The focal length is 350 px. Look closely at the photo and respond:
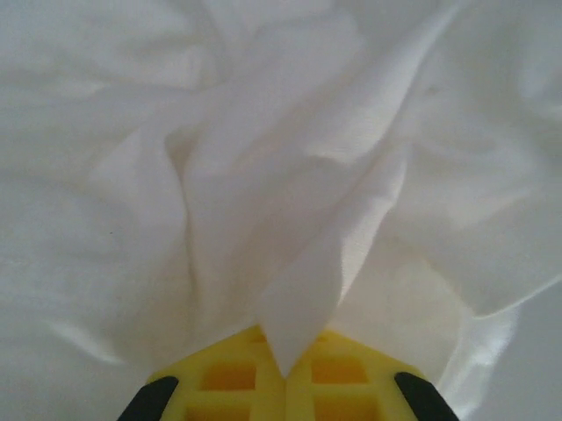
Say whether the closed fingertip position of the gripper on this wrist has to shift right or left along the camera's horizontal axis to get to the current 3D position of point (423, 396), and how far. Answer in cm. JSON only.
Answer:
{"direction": "right", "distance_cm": 2.2}

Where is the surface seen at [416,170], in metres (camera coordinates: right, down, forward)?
(0.052, -0.015, 0.134)

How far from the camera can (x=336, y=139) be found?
11.7 centimetres

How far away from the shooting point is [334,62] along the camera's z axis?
122mm

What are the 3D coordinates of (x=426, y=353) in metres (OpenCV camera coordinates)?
(0.061, 0.060, 0.144)

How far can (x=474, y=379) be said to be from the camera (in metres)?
0.155

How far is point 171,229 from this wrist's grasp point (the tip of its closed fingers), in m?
0.053

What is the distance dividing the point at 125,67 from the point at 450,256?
0.473 feet

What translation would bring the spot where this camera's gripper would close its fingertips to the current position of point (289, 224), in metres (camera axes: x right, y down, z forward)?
(0.001, -0.030, 0.024)

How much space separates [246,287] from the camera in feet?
0.392

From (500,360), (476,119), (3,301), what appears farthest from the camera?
(500,360)

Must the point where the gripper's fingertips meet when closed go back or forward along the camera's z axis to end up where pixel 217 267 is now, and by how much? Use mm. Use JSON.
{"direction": "forward", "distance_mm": 26}

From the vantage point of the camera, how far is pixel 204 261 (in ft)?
0.390

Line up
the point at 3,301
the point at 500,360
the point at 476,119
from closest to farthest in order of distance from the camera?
the point at 3,301 < the point at 476,119 < the point at 500,360

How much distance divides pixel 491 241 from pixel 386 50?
0.089 meters

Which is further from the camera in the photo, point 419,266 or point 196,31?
point 419,266

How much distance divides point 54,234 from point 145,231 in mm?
29

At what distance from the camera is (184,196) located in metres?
0.117

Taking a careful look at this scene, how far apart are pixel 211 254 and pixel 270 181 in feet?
0.105

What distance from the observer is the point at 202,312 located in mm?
121

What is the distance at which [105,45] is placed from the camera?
0.389ft

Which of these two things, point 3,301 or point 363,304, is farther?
point 363,304

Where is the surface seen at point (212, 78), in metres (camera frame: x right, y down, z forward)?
(-0.025, -0.047, 0.124)

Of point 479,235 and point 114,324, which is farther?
point 479,235

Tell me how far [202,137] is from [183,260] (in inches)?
1.68

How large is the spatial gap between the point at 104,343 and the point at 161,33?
4.32 inches

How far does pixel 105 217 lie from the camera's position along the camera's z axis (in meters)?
0.117
